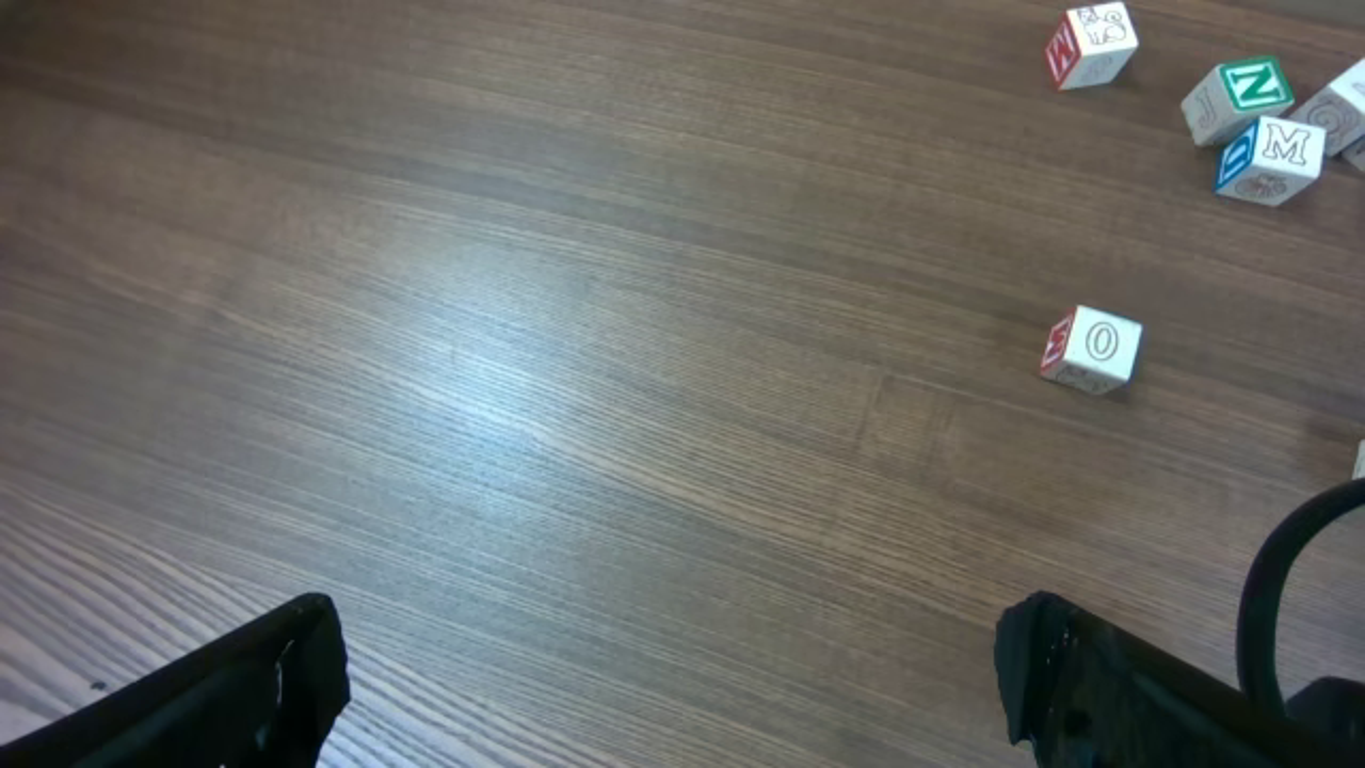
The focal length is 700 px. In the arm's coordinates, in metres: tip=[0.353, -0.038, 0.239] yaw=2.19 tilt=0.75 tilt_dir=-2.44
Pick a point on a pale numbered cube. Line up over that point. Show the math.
Pale numbered cube: at (1272, 156)
Spot straight below the gripper: (718, 606)
Offset right in the picture ≈ 0.279 m
Offset up in the picture ≈ 0.215 m
Picture right, in the arm's axes = (cos(yaw), sin(yaw)) = (cos(2.19), sin(2.19)) = (-0.580, 0.814)
Picture up, in the arm's axes = (-sin(yaw), cos(yaw)) = (-0.814, -0.580)
Move = offset right · picture right + offset up · picture up = 0.279 · (-0.580, 0.814) + 0.215 · (-0.814, -0.580) = (-0.337, 0.102) m
Goal = tip + move = (0.353, -0.038) + (-0.337, 0.102) = (0.016, 0.064) m
Distance to move = √((-0.337)² + 0.102²) = 0.352 m
Lined up already (within 0.02 m)? 0.352 ≥ 0.02, so no
